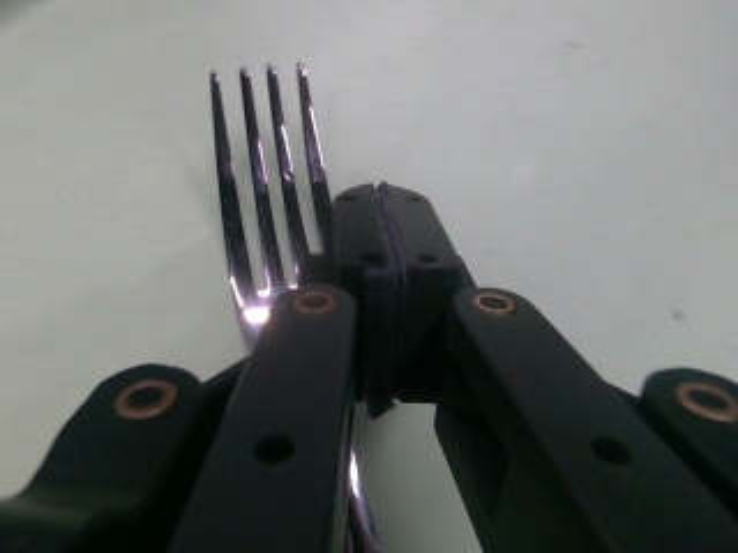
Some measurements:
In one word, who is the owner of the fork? Unknown
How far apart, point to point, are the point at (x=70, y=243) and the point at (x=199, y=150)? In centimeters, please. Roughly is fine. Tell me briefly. As the crow flies, the point at (x=70, y=243) to the point at (x=199, y=150) is 3 cm.
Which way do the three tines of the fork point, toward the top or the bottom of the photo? The fork actually has four tines, and they point toward the top of the photo.
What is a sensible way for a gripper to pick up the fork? Grasp it gently around the handle, keeping clear of the pointed ends.
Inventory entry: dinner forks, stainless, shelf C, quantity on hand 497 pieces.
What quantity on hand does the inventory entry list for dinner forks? 497 pieces
